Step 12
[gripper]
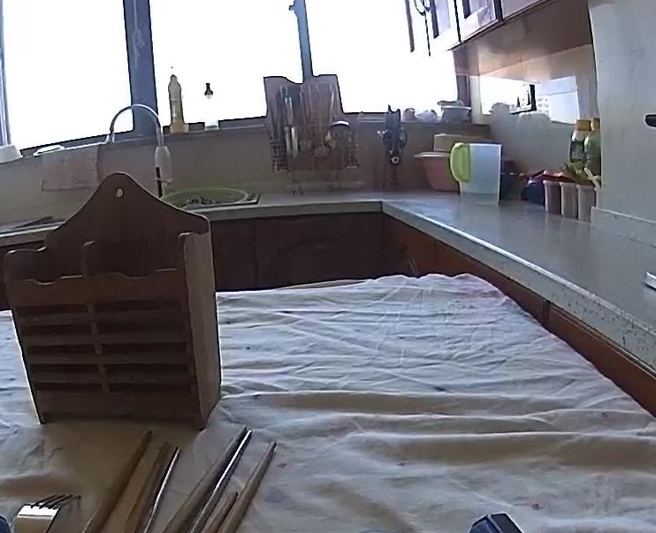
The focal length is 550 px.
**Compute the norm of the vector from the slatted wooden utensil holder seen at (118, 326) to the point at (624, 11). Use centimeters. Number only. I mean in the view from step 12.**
94.7

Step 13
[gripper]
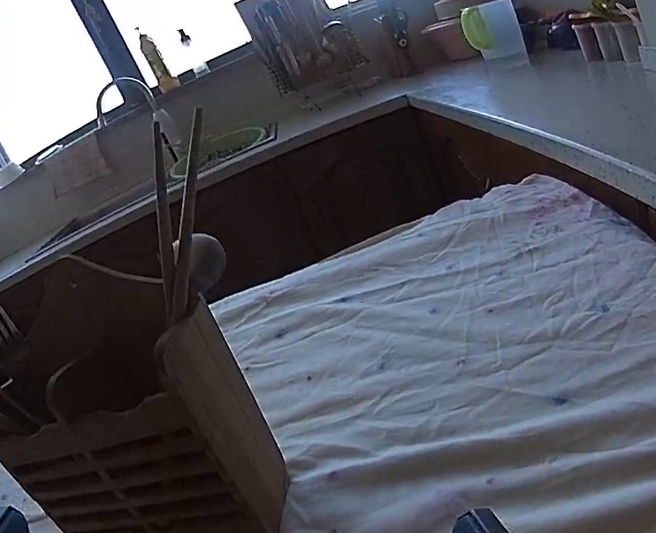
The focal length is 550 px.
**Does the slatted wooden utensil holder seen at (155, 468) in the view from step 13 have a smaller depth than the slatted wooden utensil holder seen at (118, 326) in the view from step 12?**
yep

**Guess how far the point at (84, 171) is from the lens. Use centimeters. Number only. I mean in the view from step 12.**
188.8

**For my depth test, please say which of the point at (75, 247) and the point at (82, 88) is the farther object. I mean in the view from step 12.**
point at (82, 88)

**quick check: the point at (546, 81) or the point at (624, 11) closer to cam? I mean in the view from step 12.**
point at (624, 11)

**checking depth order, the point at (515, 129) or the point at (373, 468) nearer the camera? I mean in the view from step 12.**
point at (373, 468)

